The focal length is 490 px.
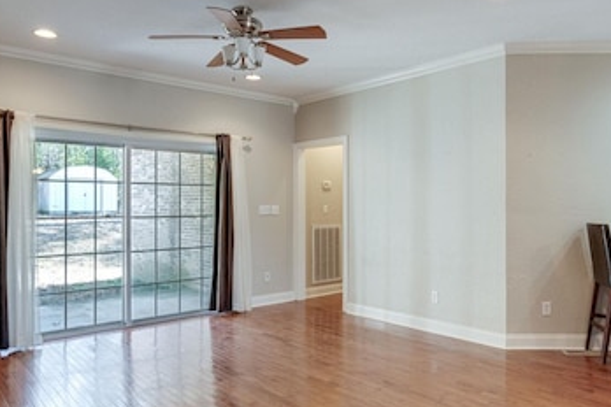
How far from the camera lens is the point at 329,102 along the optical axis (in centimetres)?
634

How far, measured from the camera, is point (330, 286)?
7356 mm

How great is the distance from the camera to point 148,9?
374cm

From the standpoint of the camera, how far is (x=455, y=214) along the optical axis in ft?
16.0

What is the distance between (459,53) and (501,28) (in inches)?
28.0

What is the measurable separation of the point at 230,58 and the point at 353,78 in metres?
2.54

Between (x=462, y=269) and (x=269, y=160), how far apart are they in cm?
295

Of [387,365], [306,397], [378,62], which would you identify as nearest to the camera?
[306,397]

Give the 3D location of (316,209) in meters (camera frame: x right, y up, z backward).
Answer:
(0.19, -0.09, -7.22)

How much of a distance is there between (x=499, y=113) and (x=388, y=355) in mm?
2437

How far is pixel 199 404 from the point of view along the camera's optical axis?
3.34m

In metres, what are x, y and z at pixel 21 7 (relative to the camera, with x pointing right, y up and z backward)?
(-2.08, 1.45, -3.77)

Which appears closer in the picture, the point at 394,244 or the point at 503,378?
the point at 503,378

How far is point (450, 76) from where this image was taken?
490cm

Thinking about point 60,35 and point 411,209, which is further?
point 411,209

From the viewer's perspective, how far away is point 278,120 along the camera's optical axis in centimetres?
668

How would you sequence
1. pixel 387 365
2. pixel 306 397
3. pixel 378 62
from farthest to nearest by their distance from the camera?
pixel 378 62, pixel 387 365, pixel 306 397

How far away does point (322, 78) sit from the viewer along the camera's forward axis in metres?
5.63

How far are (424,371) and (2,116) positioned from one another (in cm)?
433

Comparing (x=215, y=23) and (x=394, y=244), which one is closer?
(x=215, y=23)

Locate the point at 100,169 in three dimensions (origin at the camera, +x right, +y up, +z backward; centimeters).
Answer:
(-215, 37, -539)

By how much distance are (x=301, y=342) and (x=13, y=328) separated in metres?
2.61

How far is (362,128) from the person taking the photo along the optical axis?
5.89 meters
